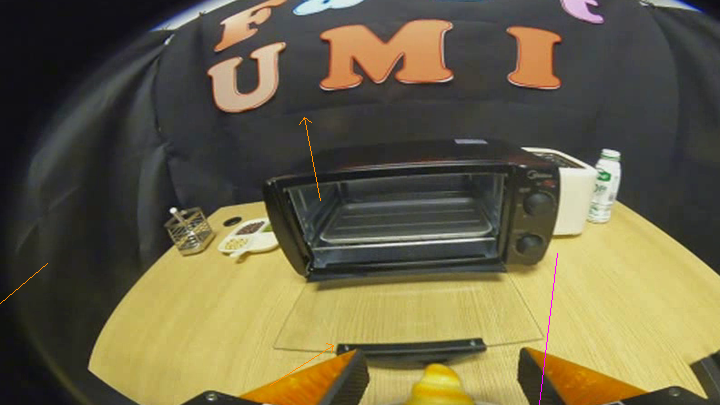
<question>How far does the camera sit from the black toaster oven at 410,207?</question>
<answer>461 millimetres.</answer>
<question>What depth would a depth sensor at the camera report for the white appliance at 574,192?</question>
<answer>303 millimetres.</answer>
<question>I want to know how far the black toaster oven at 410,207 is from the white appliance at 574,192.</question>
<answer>305 millimetres.</answer>
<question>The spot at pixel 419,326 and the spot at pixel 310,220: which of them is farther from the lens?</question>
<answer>The spot at pixel 310,220.</answer>
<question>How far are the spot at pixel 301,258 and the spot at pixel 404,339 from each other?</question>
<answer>192 millimetres.</answer>
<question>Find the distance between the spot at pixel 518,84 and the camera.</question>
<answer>586 millimetres.</answer>
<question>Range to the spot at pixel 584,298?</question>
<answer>225 millimetres.</answer>
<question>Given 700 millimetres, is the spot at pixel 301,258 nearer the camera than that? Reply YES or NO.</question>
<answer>YES.</answer>
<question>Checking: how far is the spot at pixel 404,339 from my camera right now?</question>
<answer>252 millimetres.</answer>
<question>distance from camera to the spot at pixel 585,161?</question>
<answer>581 millimetres.</answer>
